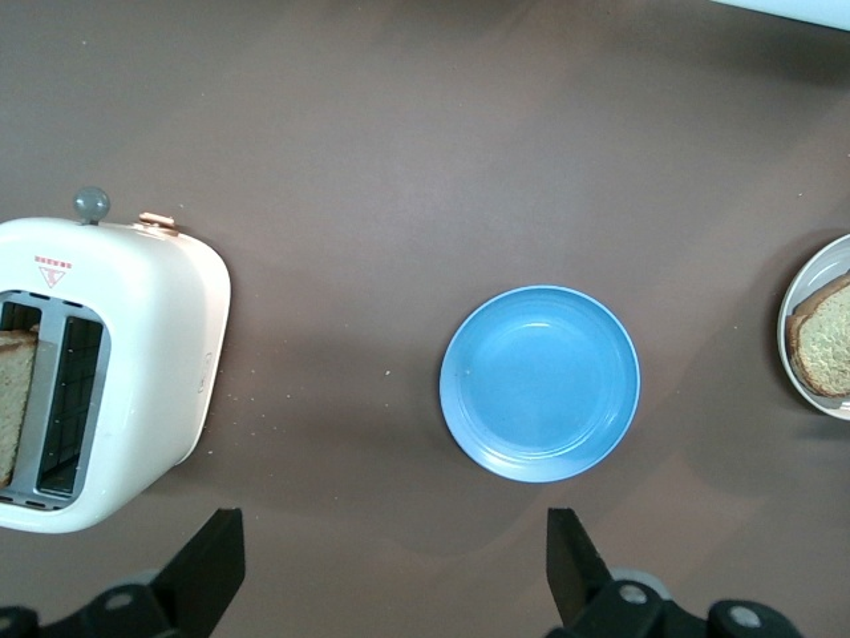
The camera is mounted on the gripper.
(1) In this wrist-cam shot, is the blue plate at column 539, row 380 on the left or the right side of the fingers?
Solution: My answer: right.
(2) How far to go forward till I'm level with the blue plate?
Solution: 36.4 cm in the pointing direction.
